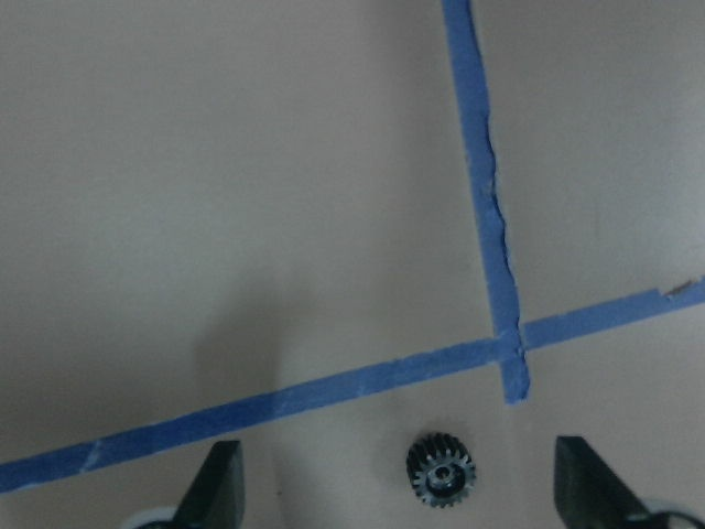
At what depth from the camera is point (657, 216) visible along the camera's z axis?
0.562 ft

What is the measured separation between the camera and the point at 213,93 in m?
0.146

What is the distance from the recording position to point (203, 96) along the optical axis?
0.146 meters

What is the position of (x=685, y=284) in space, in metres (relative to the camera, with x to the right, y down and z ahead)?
(0.115, 0.006, 0.177)

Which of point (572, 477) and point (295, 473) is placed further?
point (295, 473)

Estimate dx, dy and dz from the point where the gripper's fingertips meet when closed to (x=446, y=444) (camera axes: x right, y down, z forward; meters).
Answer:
(0.018, 0.002, 0.011)

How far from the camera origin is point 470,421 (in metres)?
0.177

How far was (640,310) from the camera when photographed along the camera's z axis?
177 mm

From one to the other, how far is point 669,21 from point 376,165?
0.103 m

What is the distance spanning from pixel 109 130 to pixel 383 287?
9.3 centimetres

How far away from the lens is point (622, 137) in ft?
0.539

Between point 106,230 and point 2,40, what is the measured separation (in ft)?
0.187

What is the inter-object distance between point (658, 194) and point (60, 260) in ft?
0.623

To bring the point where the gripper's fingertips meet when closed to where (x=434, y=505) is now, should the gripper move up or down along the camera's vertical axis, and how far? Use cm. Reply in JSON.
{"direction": "down", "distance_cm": 2.2}

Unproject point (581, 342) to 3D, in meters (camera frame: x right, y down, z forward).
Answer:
(0.078, 0.026, 0.176)

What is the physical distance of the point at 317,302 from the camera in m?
0.162

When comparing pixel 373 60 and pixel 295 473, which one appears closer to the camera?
pixel 373 60

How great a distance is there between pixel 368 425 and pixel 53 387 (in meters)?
0.100

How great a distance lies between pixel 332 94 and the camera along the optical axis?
0.151 m

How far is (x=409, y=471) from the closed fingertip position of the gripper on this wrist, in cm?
1.9

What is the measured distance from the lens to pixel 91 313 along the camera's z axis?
0.154 m

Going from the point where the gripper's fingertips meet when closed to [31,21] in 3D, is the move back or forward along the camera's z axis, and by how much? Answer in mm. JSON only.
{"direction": "back", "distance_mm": 23}

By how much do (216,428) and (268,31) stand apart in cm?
12.3

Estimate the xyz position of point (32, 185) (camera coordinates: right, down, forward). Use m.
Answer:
(-0.092, -0.023, 0.145)

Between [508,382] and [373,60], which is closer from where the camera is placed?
[373,60]
